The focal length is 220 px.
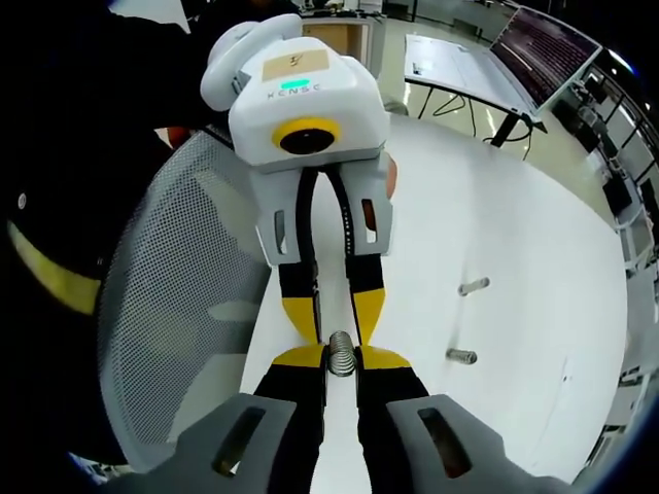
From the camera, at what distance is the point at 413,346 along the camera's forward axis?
0.806ft

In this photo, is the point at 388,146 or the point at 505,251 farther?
the point at 388,146

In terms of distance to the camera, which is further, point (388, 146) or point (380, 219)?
point (388, 146)

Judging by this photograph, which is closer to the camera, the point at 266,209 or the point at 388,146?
the point at 266,209

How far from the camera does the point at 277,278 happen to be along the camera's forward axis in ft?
0.93

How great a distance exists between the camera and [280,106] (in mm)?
61

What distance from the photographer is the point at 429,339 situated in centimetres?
24.7

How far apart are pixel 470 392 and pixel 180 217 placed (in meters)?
0.42

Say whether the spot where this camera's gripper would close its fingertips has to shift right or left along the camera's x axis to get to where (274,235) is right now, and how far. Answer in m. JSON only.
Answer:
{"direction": "left", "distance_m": 0.043}

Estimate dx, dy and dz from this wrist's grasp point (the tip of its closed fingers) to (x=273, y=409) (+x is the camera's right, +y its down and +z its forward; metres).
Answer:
(-0.024, -0.014, -0.073)

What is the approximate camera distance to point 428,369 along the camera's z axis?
0.23m

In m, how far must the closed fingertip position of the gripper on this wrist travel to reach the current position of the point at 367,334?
0.02

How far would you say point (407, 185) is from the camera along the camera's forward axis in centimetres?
32.5

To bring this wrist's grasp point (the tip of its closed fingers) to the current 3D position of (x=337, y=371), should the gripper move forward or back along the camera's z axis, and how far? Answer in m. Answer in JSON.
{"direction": "back", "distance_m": 0.021}

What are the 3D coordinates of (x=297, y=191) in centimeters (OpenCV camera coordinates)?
(-2.4, -3.6, 12.7)

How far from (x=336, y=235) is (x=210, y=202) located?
0.17m

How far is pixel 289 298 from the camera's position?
0.14 metres

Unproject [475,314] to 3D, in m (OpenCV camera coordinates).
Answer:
(0.193, 0.087, 0.254)

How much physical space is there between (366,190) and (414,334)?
0.670ft

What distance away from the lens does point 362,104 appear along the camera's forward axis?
65mm

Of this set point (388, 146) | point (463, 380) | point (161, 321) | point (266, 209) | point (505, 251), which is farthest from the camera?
point (388, 146)

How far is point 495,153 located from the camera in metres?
0.36

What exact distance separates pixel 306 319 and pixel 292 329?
0.446 feet

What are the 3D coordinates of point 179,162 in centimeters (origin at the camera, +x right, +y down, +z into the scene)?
(-16.1, -9.2, 16.5)

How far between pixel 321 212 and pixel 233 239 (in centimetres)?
13.1

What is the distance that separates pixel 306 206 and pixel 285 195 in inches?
0.58

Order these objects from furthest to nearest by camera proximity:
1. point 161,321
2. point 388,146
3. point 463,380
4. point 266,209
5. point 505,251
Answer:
point 388,146 → point 505,251 → point 463,380 → point 161,321 → point 266,209
